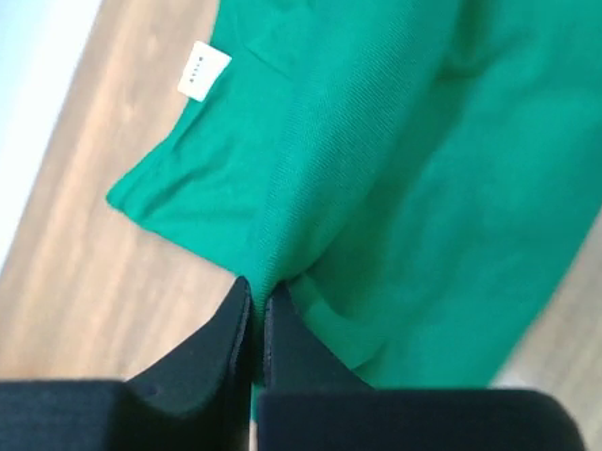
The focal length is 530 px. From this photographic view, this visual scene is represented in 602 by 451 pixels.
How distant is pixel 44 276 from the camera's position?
371 mm

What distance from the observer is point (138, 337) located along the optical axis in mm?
330

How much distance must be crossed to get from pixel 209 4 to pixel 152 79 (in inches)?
2.33

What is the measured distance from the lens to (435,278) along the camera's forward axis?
224mm

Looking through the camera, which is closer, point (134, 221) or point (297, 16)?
point (297, 16)

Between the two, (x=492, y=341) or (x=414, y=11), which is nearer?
(x=414, y=11)

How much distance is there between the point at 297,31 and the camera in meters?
0.290

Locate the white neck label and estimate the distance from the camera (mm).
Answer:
(202,72), 321 mm

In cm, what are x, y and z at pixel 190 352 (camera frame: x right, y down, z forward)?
(-1.9, 2.2, 9.1)

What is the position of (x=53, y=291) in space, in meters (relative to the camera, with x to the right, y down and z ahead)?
(-0.174, 0.047, 0.366)

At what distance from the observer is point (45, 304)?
1.211 ft

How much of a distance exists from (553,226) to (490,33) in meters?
0.083

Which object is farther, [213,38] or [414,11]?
[213,38]

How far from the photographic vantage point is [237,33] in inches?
12.13

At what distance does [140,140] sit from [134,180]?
0.091ft

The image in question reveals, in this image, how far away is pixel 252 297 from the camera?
0.127 metres

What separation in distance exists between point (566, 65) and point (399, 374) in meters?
0.144

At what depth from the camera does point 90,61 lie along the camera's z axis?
0.364 metres
